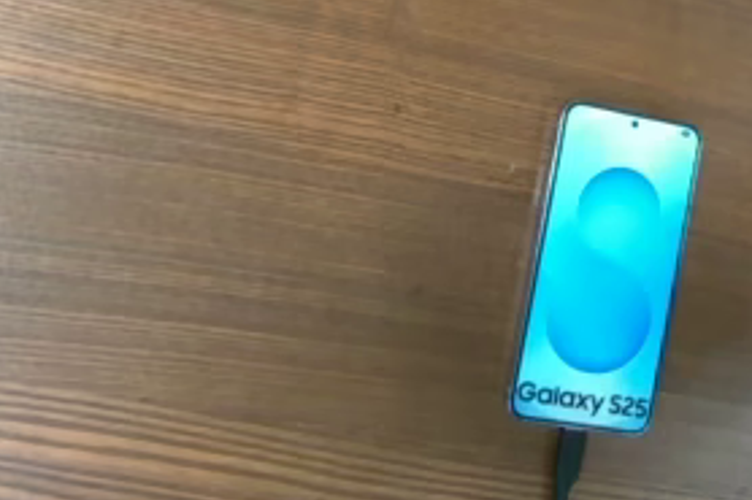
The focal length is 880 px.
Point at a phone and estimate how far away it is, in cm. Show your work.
Pixel: (620, 174)
Endpoints: (577, 426), (633, 115)
Span in pixels = sqrt((633 - 577)**2 + (426 - 115)**2) = 316 px
Actual span ~ 14.4 cm
Depth = focal length * actual span / span in pixels = 880 * 14.4 / 316 = 40.1 cm
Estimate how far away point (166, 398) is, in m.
0.369
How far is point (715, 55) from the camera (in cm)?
42.1
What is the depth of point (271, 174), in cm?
37.8
